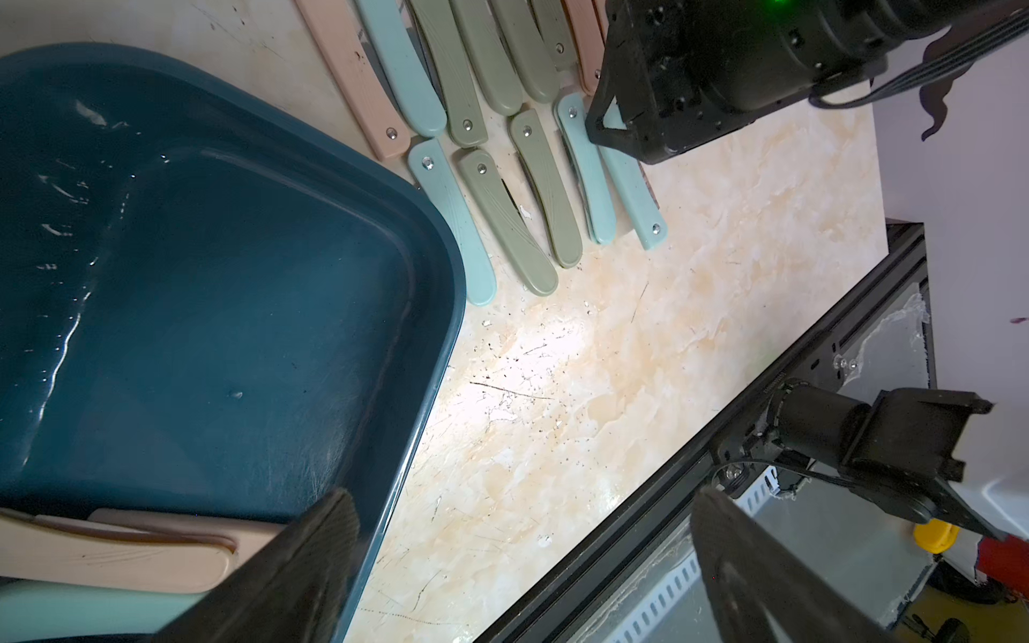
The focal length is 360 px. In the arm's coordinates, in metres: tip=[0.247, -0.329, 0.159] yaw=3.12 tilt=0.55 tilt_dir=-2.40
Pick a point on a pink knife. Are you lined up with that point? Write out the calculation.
Pink knife: pixel (111, 551)
Where the gripper would land: (424, 375)
Offset right in the picture ≈ -0.139 m
Offset up in the picture ≈ -0.052 m
Picture right, in the arm's axes = (cos(yaw), sin(yaw)) = (cos(3.12), sin(3.12)) = (-1.000, 0.022)
Picture up, in the arm's axes = (-sin(yaw), cos(yaw)) = (-0.022, -1.000)
Move = offset right × picture right + offset up × picture up = -0.139 × (-1.000, 0.022) + (-0.052) × (-0.022, -1.000) = (0.140, 0.049) m
New position = tip + move = (0.247, -0.329) + (0.140, 0.049) = (0.387, -0.280) m
Distance to move = √(0.140² + 0.049²) = 0.148 m
Lined up (within 0.02 m)? 0.148 ≥ 0.02, so no
